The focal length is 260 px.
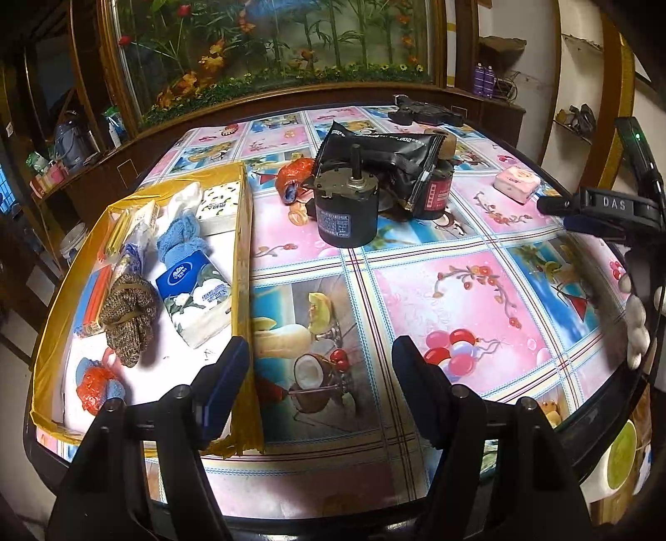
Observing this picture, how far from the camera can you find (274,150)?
1.346 feet

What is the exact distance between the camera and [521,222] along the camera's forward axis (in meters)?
0.24

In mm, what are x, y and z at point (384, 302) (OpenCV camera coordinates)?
(48, 22, 190)

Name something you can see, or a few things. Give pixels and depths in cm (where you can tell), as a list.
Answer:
- yellow-taped box (244,250)
- red-labelled cylinder (437,196): 22.7 cm
- orange mesh ball (94,387)
- blue knit cloth (181,244): 21.5 cm
- black motor (346,208): 19.9 cm
- black pouch (383,158): 19.2 cm

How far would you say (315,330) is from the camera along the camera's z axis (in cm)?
18.1

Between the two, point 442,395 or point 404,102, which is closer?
point 442,395

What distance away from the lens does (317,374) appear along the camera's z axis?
158 mm

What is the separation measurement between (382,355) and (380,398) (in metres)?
0.03

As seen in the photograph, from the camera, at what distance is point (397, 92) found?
1.08 metres

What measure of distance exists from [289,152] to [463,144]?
1.078 ft

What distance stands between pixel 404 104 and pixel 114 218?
651 mm

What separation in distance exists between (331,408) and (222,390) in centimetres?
8.4

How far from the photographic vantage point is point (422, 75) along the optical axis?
3.417 feet

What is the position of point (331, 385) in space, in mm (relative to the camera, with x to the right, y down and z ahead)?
(7, 70, 152)

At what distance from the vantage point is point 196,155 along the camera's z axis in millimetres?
461

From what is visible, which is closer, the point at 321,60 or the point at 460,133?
the point at 460,133

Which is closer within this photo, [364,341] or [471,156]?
[364,341]

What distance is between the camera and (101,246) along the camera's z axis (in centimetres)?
25.6
